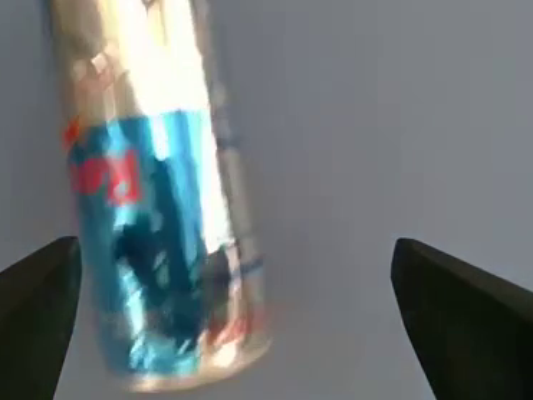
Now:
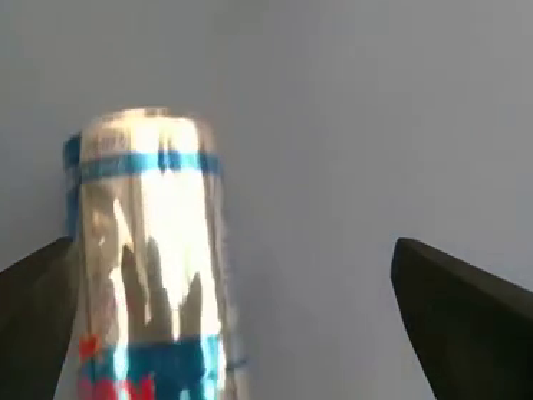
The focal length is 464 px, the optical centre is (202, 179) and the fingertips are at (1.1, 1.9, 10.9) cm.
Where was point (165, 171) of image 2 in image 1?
out of view
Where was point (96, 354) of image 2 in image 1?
[80, 135]
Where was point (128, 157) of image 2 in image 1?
out of view
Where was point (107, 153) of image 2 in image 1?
out of view
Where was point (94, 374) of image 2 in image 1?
[79, 155]
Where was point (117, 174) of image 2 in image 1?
out of view
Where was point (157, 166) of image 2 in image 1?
out of view
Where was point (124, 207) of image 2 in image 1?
out of view
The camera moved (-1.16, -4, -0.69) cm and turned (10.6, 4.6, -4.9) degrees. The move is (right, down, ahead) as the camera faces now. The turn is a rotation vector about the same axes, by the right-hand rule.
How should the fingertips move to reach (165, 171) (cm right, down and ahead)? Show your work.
In image 1: out of view, so can't triangulate
Depth: about 13.5 cm
Right of the camera = (x - centre x) * depth / focal length = (165 - 202) * 13.5 / 464 = -1.1 cm
Down from the camera = (y - centre y) * depth / focal length = (171 - 179) * 13.5 / 464 = -0.2 cm
From the fingertips = (right, down, depth) - fingertips = (-1.1, -0.2, 13.5) - (1.1, 1.9, 10.9) = (-2.2, -2.1, 2.6) cm
Between the fingers? no
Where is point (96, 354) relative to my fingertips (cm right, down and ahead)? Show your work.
In image 1: (80, 135)
Lens distortion: small
Corrected for the turn = (80, 135) rotated by (-10.6, -4.6, 4.9) degrees = (40, 209)
Parallax in y = 209 - 354 = -145 px
Pixels from centre = 209 - 179 = 30 px
Depth = (focal length * move down - pixels from centre * move ahead) / parallax = (464 * (-4) - 30 * (-0.69)) / (-145) = (-1856 - (-20.7)) / (-145) = -1835.3 / (-145) = 12.7 cm
Right of the camera = (x - centre x) * depth / focal length = (96 - 202) * 12.7 / 464 = -2.9 cm
Down from the camera = (y - centre y) * depth / focal length = (354 - 179) * 12.7 / 464 = 4.8 cm
From the fingertips = (right, down, depth) - fingertips = (-2.9, 4.8, 12.7) - (1.1, 1.9, 10.9) = (-4.0, 2.9, 1.8) cm
Between the fingers? no
